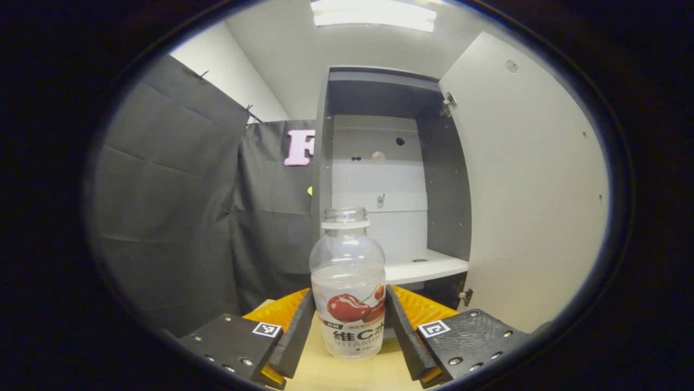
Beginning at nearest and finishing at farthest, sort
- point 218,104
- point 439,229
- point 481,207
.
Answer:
1. point 481,207
2. point 439,229
3. point 218,104

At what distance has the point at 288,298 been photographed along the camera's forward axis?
113 millimetres

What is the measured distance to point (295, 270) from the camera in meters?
0.907

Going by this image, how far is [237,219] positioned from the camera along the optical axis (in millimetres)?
926

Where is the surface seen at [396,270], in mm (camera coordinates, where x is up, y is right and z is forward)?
(-207, 129, 390)

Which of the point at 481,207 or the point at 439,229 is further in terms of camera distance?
the point at 439,229

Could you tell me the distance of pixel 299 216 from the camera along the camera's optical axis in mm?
986

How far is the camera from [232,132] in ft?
3.250

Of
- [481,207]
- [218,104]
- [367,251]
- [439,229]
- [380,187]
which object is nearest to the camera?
[367,251]

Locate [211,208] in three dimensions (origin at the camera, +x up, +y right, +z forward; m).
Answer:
(-0.066, -0.780, 0.788)

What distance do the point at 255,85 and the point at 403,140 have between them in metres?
2.270

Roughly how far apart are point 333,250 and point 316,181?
0.237 metres

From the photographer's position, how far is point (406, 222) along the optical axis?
24.40 inches

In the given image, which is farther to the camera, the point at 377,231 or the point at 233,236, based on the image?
the point at 233,236

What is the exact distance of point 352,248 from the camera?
0.114 m

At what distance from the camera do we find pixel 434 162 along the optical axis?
0.555 meters

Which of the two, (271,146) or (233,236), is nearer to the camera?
(233,236)

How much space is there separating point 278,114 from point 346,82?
2591 mm

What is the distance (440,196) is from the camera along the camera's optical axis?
522mm

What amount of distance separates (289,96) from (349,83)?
2627 mm

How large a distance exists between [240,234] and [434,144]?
1136 millimetres

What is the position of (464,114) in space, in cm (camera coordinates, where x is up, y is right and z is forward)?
(24.5, 30.8, 31.8)

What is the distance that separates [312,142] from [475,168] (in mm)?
1131
